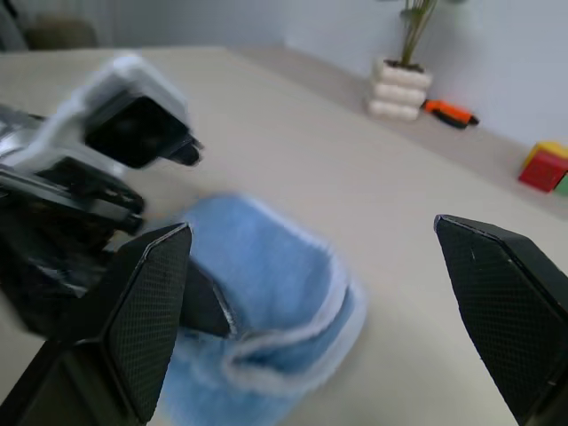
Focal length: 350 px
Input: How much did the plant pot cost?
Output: I can't tell its cost from the photo.
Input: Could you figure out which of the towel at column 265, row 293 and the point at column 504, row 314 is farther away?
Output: the towel at column 265, row 293
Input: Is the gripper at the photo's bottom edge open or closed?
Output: It is open, with a wide gap between its two black fingers.
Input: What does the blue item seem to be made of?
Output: Soft fabric, like terry cloth
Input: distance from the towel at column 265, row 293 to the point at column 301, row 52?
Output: 753 mm
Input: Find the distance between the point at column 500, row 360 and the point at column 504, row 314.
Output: 10 mm
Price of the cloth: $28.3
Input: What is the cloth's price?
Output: $28.3
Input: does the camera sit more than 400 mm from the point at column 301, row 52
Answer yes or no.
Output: yes
